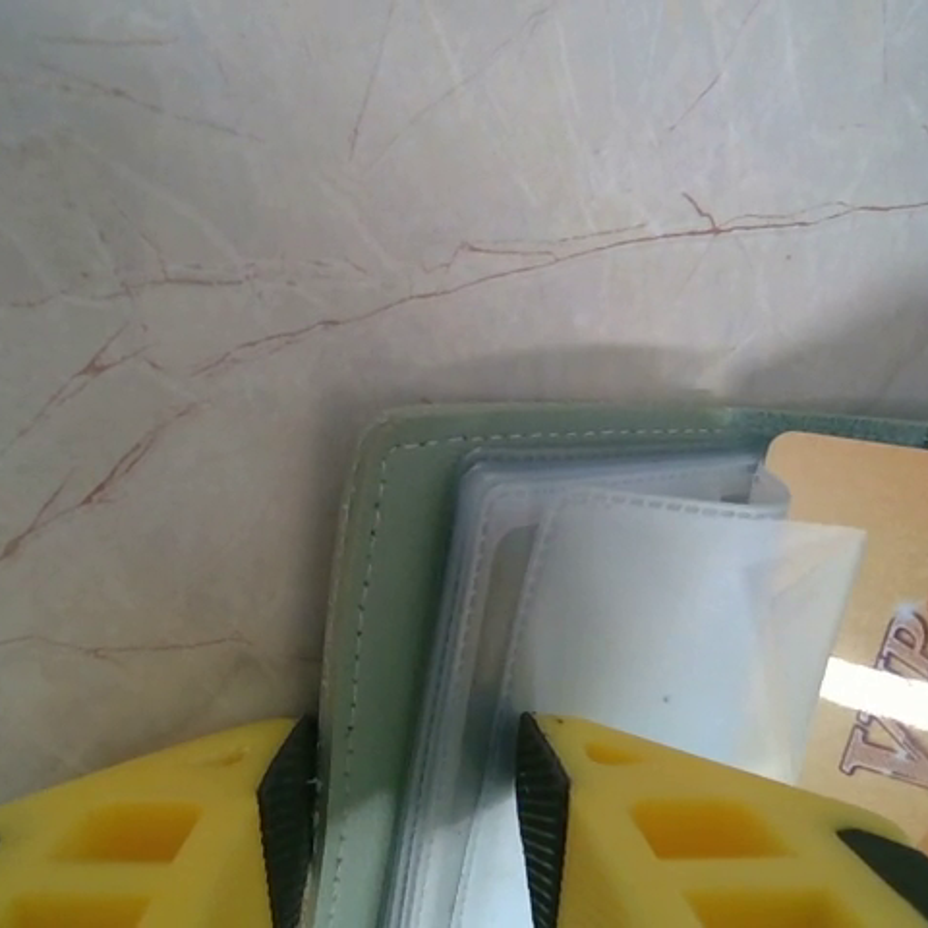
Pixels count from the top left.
In which direction and by how much should the end effector translate sideways to align with the tan-orange credit card at (913, 563), in inches? Roughly is fine. right: 3
